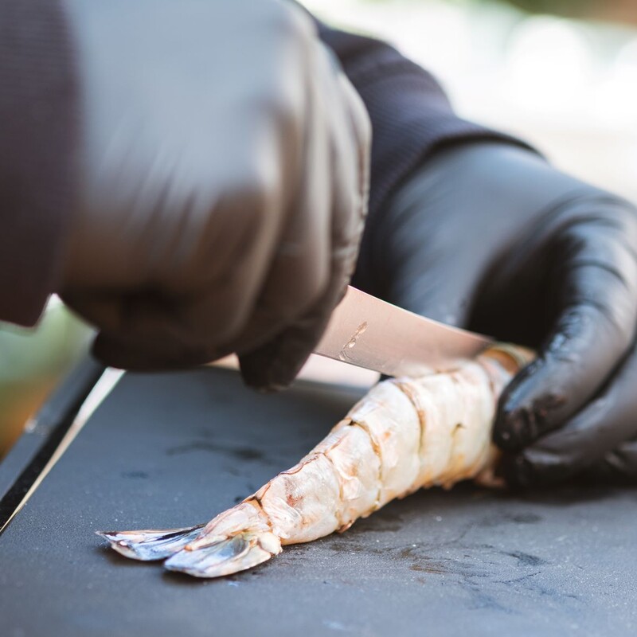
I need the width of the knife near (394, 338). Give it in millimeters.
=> 22mm or so.
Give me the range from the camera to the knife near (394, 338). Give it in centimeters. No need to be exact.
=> 37cm or so.
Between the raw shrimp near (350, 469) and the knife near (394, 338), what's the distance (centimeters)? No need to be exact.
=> They're about 4cm apart.
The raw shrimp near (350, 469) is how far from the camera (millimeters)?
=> 357mm from the camera.
